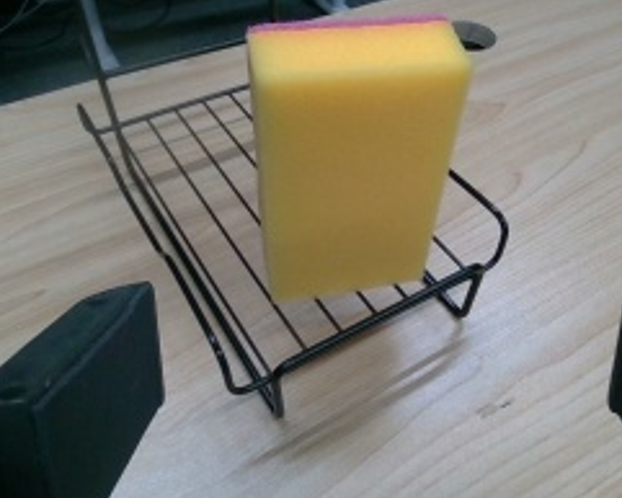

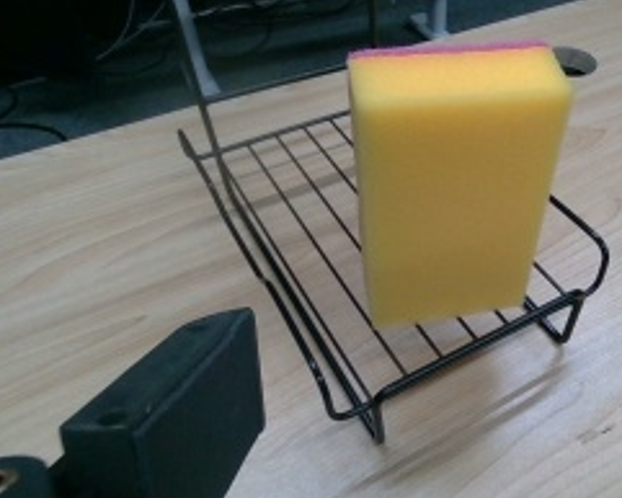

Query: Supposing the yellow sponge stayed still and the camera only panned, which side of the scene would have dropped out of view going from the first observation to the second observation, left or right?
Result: right
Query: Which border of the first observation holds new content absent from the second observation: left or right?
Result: right
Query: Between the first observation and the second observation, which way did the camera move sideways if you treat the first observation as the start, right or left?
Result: left
